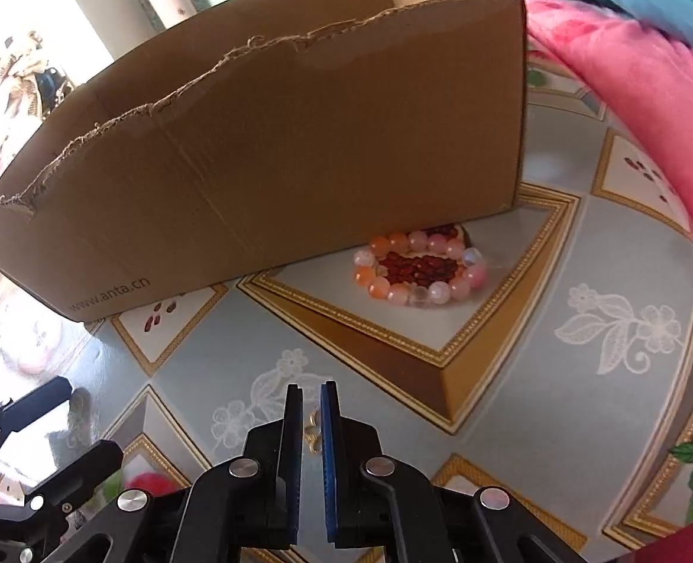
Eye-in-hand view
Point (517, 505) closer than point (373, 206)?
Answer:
yes
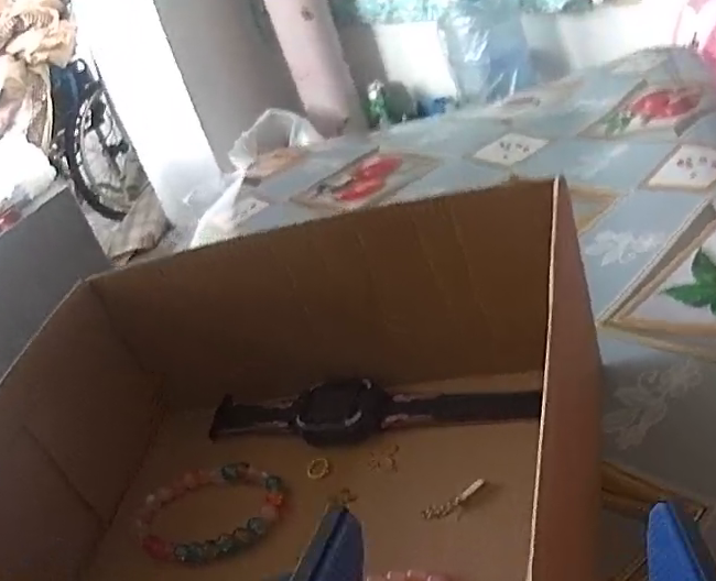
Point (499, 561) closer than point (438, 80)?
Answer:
yes
